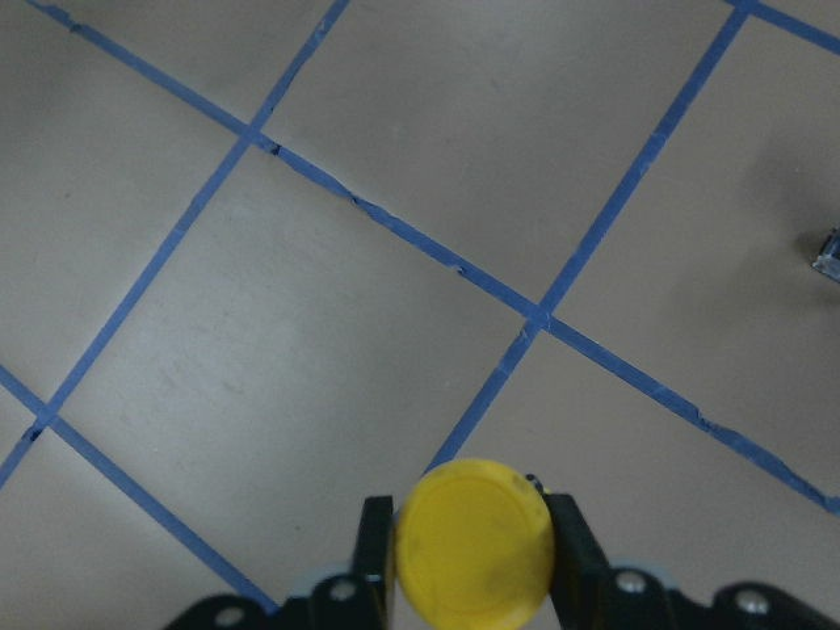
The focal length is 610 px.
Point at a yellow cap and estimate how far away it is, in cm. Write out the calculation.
Position in the image: (474, 528)
Edge pixels: (397, 544), (553, 544)
Size in the image = 553 − 397 = 156 px
True size ≈ 3.6 cm
Distance = focal length × true size / size in the image = 610 × 3.6 / 156 = 14.1 cm
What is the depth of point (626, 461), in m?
0.352
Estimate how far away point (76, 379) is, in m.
0.420
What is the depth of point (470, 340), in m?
0.378
